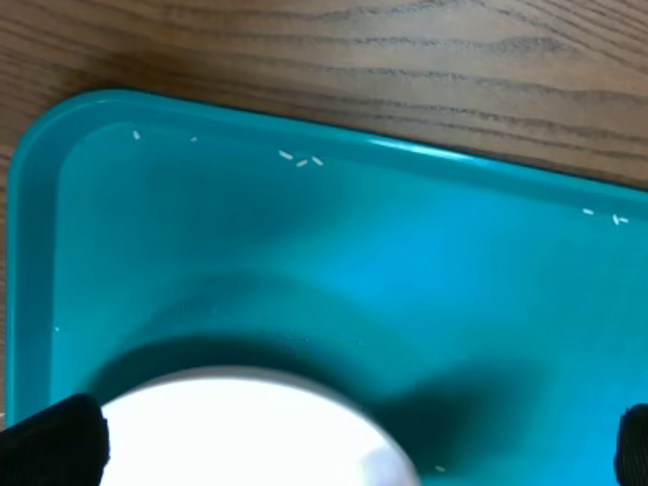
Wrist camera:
Q1. What's the 3D distance pixel [405, 169] to pixel [273, 306]?
A1. about 93 millimetres

Q2. Let me know the depth of pixel [129, 412].
A2. about 267 millimetres

Q3. Estimate the camera's range to pixel [116, 136].
A3. about 235 millimetres

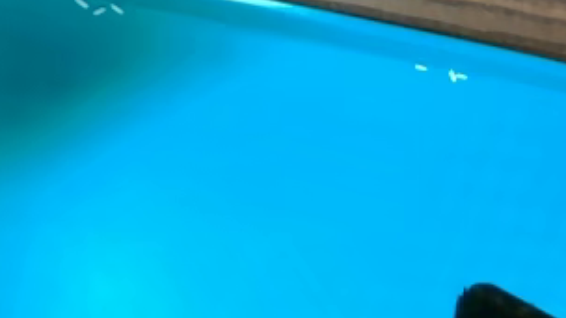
Q4. What's the 3D distance pixel [161, 211] to pixel [287, 45]?
A4. about 93 millimetres

Q5. Let me know the depth of pixel [226, 88].
A5. about 256 millimetres

Q6. Estimate the camera's range to pixel [103, 108].
A6. about 245 millimetres

